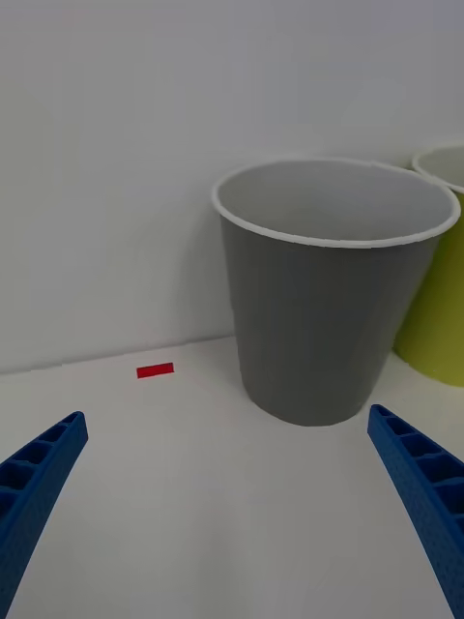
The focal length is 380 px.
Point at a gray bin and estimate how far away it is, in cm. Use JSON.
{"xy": [324, 309], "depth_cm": 30.0}
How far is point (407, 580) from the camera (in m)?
0.290
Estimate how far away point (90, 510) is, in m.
0.339
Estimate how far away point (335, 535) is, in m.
0.318
